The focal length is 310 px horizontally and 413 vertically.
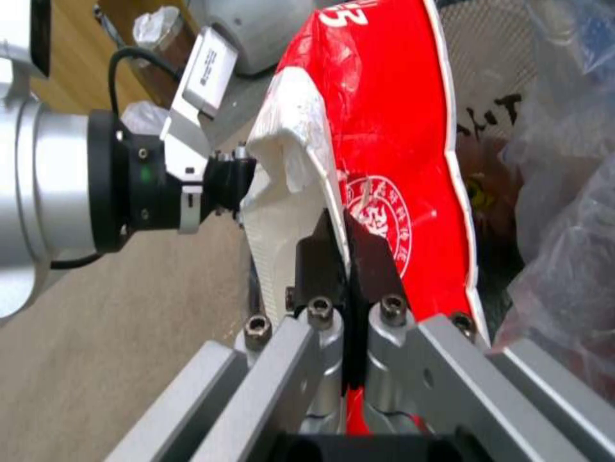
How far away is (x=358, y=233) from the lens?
0.124m

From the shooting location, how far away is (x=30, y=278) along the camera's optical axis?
18.9cm

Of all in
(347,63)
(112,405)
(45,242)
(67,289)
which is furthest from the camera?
(67,289)

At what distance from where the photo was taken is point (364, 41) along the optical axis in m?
0.160

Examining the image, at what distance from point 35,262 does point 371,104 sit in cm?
20.9

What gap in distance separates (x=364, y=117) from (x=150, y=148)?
137 millimetres

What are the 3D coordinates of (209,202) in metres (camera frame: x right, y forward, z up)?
(-0.069, 0.218, 0.015)

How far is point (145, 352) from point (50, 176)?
69.1cm

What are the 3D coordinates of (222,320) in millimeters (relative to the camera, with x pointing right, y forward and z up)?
(-193, 706, -152)

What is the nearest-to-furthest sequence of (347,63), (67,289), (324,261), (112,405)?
(324,261) → (347,63) → (112,405) → (67,289)

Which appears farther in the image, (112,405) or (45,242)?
(112,405)

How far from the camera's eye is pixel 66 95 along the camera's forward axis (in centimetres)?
115.0

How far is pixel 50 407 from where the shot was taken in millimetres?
834

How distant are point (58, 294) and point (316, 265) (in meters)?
1.333

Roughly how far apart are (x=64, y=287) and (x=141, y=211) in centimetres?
118.3

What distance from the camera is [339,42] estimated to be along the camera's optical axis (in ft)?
0.512

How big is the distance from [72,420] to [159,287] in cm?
30.8

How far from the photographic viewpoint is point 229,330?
2.238ft

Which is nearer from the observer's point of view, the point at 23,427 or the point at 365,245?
the point at 365,245

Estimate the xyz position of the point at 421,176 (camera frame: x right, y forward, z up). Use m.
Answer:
(0.063, 0.171, 0.023)

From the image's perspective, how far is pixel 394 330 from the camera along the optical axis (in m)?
0.087

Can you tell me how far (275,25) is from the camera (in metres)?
1.017

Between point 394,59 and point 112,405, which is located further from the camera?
point 112,405
